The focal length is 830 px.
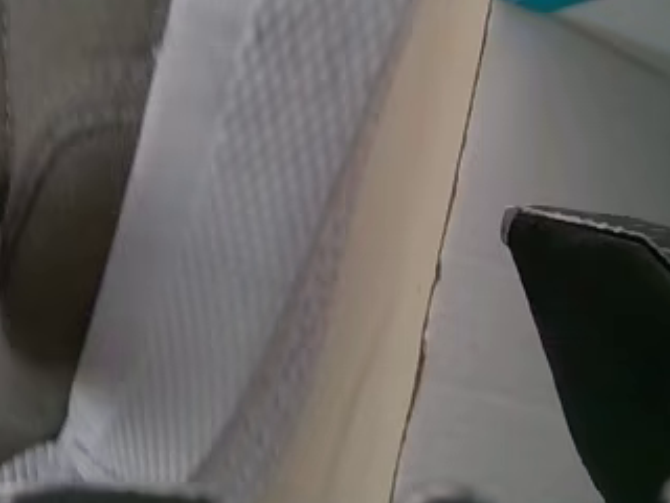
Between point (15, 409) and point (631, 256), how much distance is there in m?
0.071

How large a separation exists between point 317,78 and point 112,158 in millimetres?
24

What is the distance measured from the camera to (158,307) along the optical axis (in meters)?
0.080

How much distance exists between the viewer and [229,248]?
0.074 meters

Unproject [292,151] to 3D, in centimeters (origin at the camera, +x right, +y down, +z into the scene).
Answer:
(-0.4, -0.8, 7.0)

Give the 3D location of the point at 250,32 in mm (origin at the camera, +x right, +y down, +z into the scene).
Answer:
(-7, -18, 67)

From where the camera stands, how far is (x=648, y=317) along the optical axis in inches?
3.21

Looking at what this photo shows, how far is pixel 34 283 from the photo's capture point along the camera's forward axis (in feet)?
0.298

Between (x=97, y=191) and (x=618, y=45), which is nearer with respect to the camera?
(x=97, y=191)

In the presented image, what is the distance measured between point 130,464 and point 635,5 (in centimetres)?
17.0

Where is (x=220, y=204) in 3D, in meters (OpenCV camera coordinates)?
(-0.010, -0.004, 0.072)

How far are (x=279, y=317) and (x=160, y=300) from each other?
1.2 centimetres

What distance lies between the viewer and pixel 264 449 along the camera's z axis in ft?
0.297

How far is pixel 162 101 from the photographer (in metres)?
0.071

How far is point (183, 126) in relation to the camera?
70 mm

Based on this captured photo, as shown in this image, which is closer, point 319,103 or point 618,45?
point 319,103

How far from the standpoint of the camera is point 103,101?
8.1cm

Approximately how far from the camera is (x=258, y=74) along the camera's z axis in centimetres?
6.8

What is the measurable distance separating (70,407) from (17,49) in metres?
0.041

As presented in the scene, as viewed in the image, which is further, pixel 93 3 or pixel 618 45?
pixel 618 45

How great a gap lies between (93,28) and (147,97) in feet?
0.037
